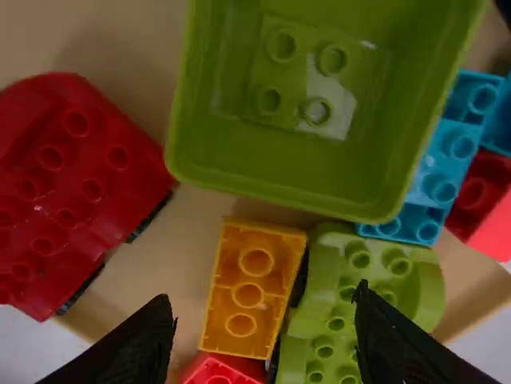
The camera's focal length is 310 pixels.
Estimate the block at (x=258, y=255)'s real width, not how big it looks in the image. Measure in cm.
3.2 cm
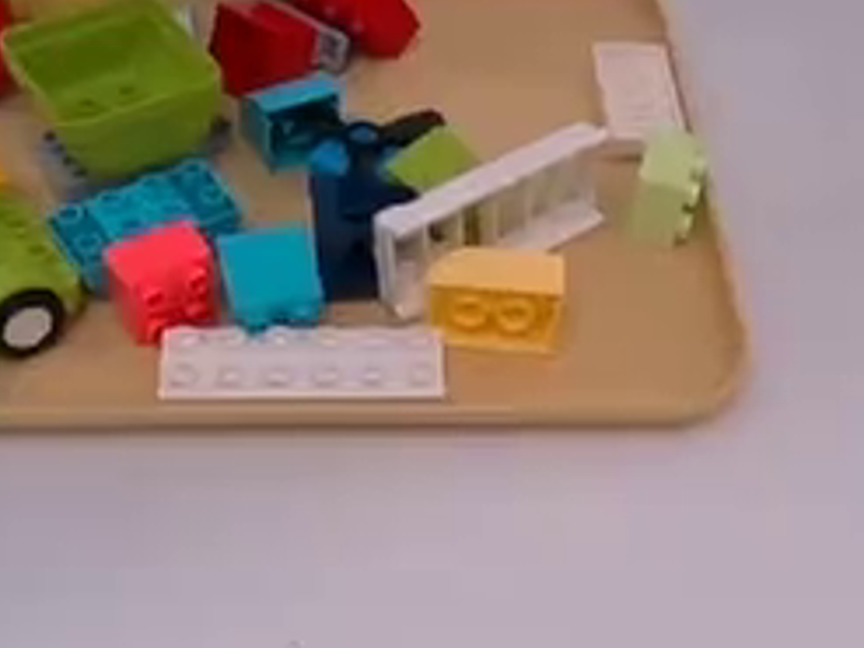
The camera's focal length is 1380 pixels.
Estimate the yellow block at (x=494, y=299)'s real width, not how big it looks in the image.
A: 4.8 cm B: 1.4 cm C: 2.1 cm D: 3.2 cm
A
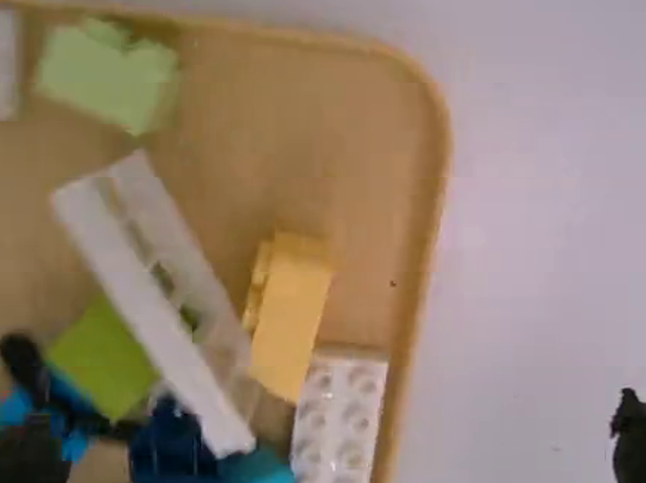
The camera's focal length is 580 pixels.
Estimate the small yellow block at (x=294, y=265)'s real width, not how big it looks in the image. Measure in cm.
2.4 cm
